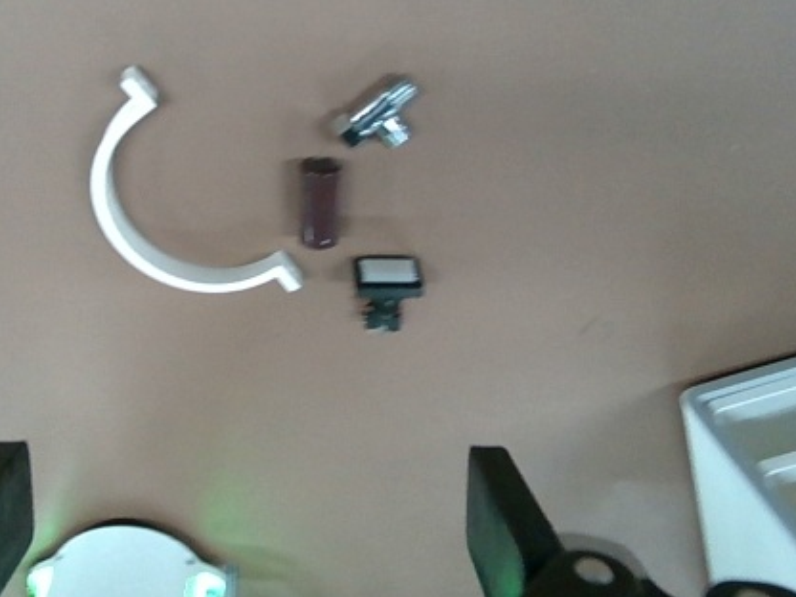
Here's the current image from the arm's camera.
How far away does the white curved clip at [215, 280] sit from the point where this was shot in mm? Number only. 568
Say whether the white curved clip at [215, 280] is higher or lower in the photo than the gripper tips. higher
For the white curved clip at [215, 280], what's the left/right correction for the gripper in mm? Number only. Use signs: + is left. +51
